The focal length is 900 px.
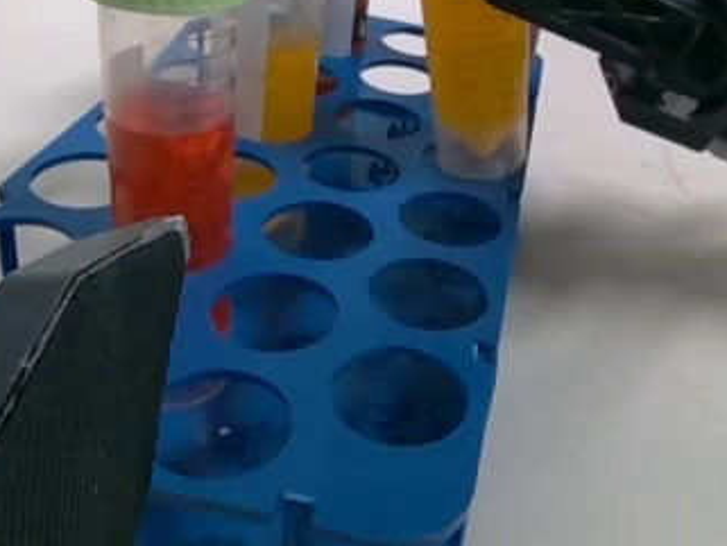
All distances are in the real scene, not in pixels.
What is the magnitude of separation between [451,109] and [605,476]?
104 millimetres

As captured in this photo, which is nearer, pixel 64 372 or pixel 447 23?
pixel 64 372

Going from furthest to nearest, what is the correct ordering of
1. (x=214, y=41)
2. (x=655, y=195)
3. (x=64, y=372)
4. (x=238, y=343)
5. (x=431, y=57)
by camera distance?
(x=655, y=195), (x=431, y=57), (x=238, y=343), (x=214, y=41), (x=64, y=372)

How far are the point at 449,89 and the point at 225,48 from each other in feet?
0.256

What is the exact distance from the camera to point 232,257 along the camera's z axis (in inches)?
8.47

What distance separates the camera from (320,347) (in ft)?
0.630

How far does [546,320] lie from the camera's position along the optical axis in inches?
10.93

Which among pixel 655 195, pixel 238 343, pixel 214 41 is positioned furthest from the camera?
pixel 655 195

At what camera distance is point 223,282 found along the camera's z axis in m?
0.207

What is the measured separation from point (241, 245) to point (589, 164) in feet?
0.614

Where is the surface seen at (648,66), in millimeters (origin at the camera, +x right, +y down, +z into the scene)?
(72, -52, 221)

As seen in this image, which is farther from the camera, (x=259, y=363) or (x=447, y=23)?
(x=447, y=23)

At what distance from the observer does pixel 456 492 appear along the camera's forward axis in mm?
164

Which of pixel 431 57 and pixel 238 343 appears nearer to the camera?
pixel 238 343

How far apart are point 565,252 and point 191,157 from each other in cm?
15.7

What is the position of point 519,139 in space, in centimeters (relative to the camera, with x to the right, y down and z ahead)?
(4.5, -3.9, 25.6)

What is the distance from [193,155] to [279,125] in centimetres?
7.3

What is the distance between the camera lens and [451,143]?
10.01 inches

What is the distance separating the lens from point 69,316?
7.4 cm

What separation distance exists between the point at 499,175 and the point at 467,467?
0.366 ft

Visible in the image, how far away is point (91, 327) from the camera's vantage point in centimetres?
7.8

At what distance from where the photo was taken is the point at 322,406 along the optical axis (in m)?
0.178

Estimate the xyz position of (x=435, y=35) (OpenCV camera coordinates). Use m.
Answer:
(0.019, -0.064, 0.236)
